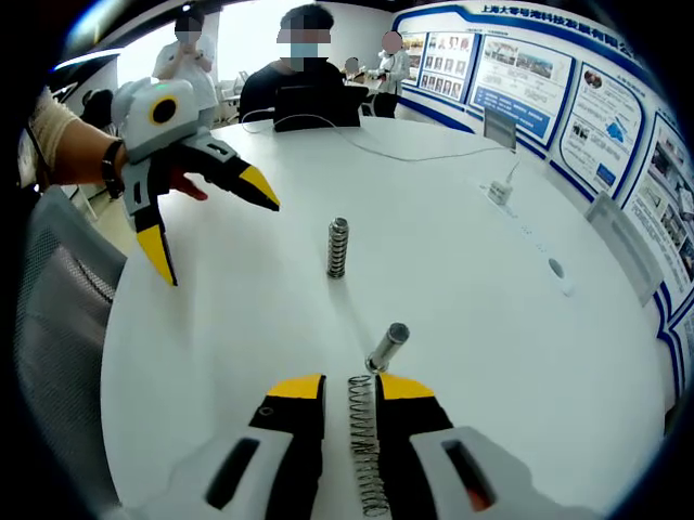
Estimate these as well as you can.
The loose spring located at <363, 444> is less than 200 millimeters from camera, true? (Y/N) Y
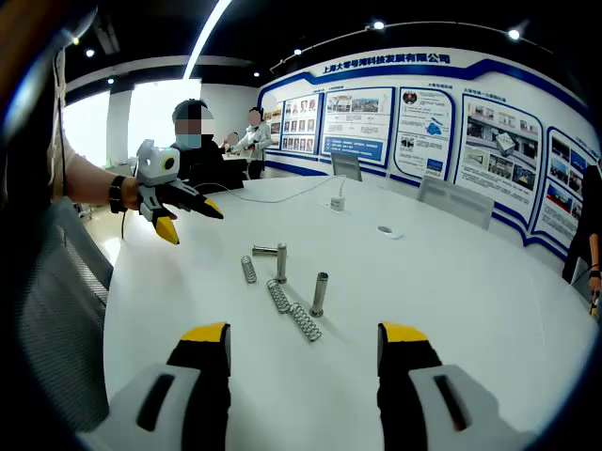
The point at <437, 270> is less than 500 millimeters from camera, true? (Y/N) Y
